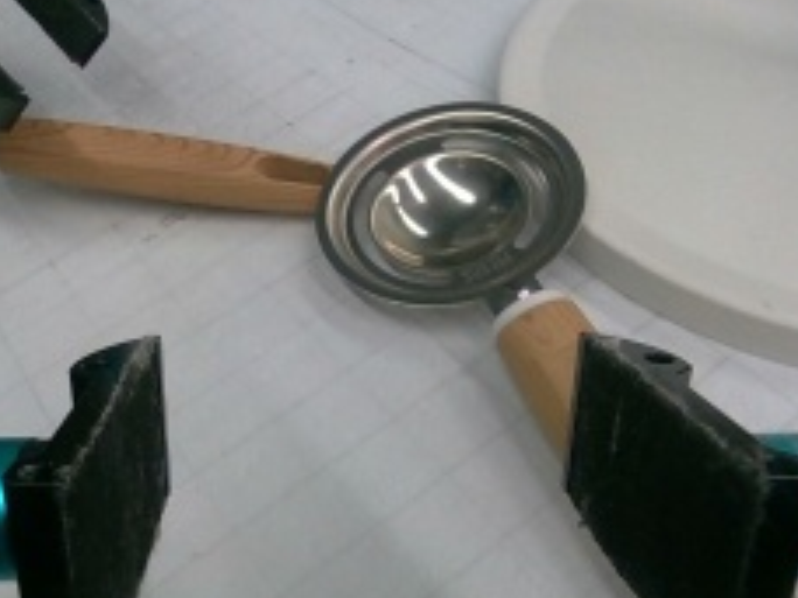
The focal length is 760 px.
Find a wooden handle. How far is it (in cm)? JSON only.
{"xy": [124, 162], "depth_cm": 23.7}
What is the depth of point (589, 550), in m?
0.16
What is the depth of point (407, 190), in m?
0.22
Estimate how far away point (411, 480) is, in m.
0.18
